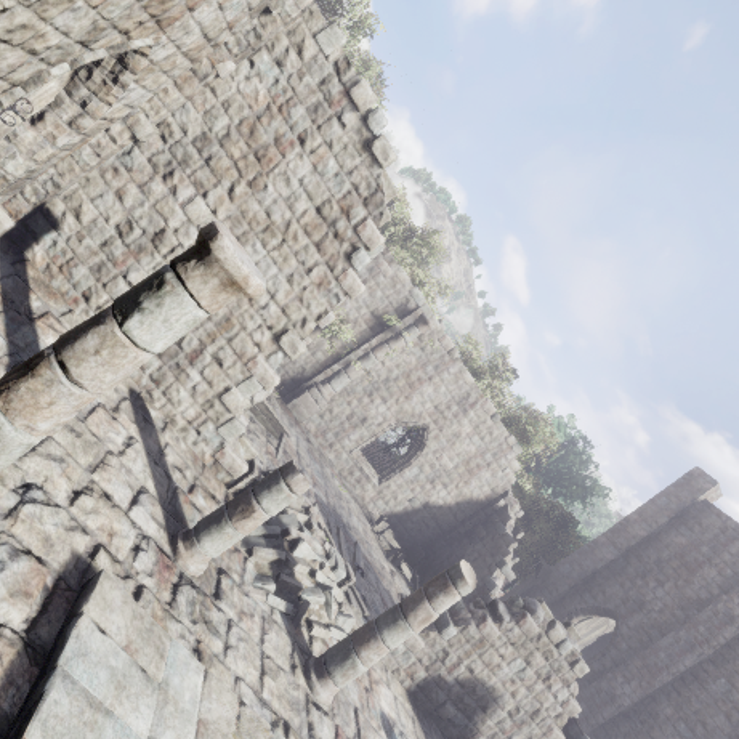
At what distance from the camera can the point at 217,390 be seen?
34.0 feet

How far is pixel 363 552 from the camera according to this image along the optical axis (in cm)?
1777

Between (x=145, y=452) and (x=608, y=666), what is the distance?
80.0 feet

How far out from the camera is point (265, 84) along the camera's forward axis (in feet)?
28.7

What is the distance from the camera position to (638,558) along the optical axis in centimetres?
2696

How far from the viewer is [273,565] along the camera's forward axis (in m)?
10.4

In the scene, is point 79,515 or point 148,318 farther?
point 79,515

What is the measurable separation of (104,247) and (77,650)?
6.63 meters

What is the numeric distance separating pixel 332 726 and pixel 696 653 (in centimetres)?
2072

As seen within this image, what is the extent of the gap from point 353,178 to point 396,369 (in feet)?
40.9

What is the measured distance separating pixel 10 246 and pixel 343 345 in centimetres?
1322

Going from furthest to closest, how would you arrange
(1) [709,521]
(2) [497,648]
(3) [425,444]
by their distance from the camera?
(1) [709,521], (3) [425,444], (2) [497,648]

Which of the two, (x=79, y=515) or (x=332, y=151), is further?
(x=332, y=151)

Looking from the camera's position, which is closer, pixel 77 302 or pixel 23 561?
pixel 23 561

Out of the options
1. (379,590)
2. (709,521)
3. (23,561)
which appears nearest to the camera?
(23,561)

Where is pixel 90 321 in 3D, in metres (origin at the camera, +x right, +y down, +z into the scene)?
(-1.99, -0.35, 3.53)

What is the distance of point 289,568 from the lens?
35.1 ft

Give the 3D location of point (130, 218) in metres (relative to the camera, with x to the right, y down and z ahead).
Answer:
(-4.40, -2.79, 8.96)

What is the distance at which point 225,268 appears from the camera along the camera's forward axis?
3395 mm

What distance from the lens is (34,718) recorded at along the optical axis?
4.38 metres

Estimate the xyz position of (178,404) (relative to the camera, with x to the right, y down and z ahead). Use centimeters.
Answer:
(-389, 66, 1032)

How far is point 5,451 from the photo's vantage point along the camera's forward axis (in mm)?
3617

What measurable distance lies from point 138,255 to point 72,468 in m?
4.13
